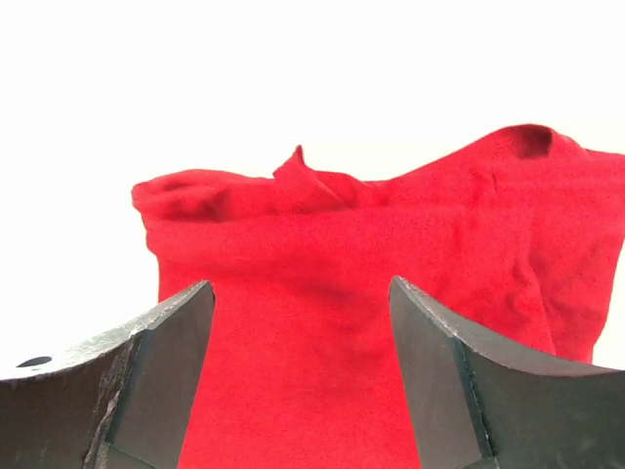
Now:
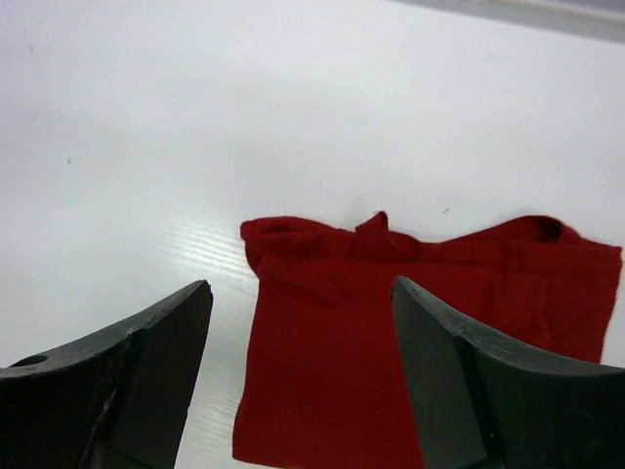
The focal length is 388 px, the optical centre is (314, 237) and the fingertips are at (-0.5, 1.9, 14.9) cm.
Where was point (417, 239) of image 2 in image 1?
[355, 178]
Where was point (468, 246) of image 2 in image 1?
[426, 179]
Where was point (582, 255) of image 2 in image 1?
[581, 170]
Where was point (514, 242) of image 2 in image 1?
[488, 165]
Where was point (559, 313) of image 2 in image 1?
[551, 253]
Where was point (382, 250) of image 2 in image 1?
[310, 199]
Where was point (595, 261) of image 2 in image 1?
[599, 176]
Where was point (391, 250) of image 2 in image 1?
[321, 198]
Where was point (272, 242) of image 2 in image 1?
[169, 206]
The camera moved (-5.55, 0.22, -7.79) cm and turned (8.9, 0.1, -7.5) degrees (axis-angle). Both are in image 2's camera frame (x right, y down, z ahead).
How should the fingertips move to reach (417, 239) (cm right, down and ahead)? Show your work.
Match in image 1: (355, 178)
Lens distortion: small
With the camera's turn undone = (355, 178) rotated by (-8.9, -0.1, 7.5) degrees = (357, 244)
Shift in x = 357 - 417 = -60 px
Pixels from centre = 357 - 314 = 43 px
Depth = (focal length * move right - pixels from centre * move ahead) / shift = (388 * (-5.55) - 43 * (-7.79)) / (-60) = (-2153.4 - (-334.97)) / (-60) = -1818.43 / (-60) = 30.3 cm
Right of the camera = (x - centre x) * depth / focal length = (417 - 314) * 30.3 / 388 = 8.0 cm
Down from the camera = (y - centre y) * depth / focal length = (239 - 237) * 30.3 / 388 = 0.2 cm
Offset = (right, down, depth) - fingertips = (8.0, 0.2, 30.3) - (-0.5, 1.9, 14.9) = (8.5, -1.7, 15.4) cm
Between the fingers? no
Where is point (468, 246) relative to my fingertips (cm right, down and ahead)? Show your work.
Match in image 1: (426, 179)
Lens distortion: small
With the camera's turn undone = (426, 179) rotated by (-8.9, -0.1, 7.5) degrees = (427, 254)
Shift in x = 427 - 468 = -41 px
Pixels from centre = 427 - 314 = 113 px
Depth = (focal length * move right - pixels from centre * move ahead) / shift = (388 * (-5.55) - 113 * (-7.79)) / (-41) = (-2153.4 - (-880.27)) / (-41) = -1273.13 / (-41) = 31.1 cm
Right of the camera = (x - centre x) * depth / focal length = (468 - 314) * 31.1 / 388 = 12.3 cm
Down from the camera = (y - centre y) * depth / focal length = (246 - 237) * 31.1 / 388 = 0.7 cm
Offset = (right, down, depth) - fingertips = (12.3, 0.7, 31.1) - (-0.5, 1.9, 14.9) = (12.8, -1.2, 16.2) cm
Between the fingers? no
